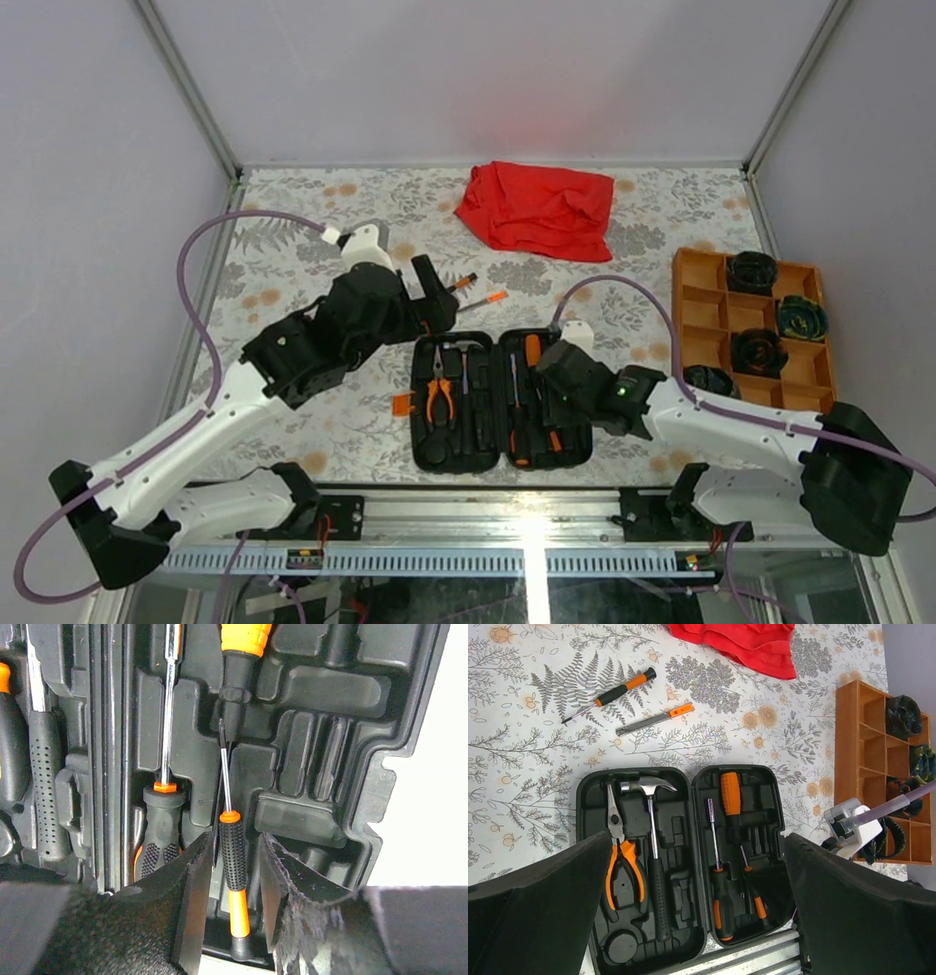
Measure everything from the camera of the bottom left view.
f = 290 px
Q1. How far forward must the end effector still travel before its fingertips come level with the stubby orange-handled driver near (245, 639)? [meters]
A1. 0.06

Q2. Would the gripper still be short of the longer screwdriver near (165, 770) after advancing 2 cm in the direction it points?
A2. Yes.

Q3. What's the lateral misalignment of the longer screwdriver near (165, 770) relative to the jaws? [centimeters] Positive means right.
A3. -4

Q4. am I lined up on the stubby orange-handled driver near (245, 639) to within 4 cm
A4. No.

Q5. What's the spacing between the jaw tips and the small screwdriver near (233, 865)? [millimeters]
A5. 18

